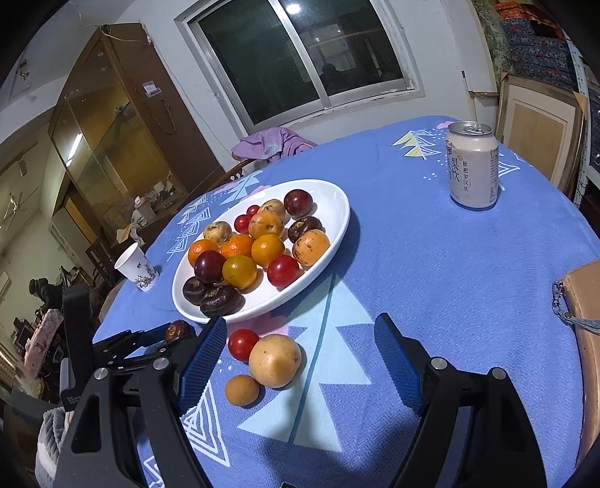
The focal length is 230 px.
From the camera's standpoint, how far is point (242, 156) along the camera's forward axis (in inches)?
43.83

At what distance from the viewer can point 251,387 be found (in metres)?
0.15

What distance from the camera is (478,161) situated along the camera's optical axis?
0.17 m

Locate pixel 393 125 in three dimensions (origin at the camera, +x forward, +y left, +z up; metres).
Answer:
(0.476, -0.227, 0.324)

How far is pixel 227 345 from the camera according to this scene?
218 millimetres

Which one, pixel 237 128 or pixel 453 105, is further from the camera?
pixel 237 128

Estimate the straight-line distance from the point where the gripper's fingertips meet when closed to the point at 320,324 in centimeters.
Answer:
7.3

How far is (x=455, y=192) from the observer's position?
216mm

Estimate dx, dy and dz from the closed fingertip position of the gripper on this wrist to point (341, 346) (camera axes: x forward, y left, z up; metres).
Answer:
(0.043, -0.030, -0.035)

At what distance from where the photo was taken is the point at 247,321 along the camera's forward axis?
0.23 meters

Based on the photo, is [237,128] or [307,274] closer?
[307,274]

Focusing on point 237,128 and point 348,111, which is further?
point 237,128

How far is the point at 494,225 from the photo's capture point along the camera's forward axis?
18.0cm

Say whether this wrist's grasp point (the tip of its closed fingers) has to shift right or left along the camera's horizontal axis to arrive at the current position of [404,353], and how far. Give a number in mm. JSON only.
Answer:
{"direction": "right", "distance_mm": 40}

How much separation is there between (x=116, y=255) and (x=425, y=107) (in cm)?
240.2

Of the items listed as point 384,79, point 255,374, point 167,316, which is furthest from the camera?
point 384,79

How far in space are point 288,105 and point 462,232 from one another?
4.720ft

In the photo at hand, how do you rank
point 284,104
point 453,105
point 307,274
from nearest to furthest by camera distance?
point 307,274 < point 453,105 < point 284,104

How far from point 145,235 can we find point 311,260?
1.44m

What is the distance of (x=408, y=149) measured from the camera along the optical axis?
13.92 inches

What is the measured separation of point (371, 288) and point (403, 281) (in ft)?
0.10

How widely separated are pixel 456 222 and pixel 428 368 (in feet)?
0.66

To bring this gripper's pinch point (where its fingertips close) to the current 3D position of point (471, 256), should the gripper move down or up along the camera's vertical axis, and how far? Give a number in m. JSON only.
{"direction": "up", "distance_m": 0.036}

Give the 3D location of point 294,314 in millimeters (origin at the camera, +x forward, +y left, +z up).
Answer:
(214, 7, -55)

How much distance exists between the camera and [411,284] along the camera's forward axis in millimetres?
184

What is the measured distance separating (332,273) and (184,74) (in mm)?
1597

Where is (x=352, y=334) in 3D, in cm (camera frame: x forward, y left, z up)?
(17.6, -4.1, -6.3)
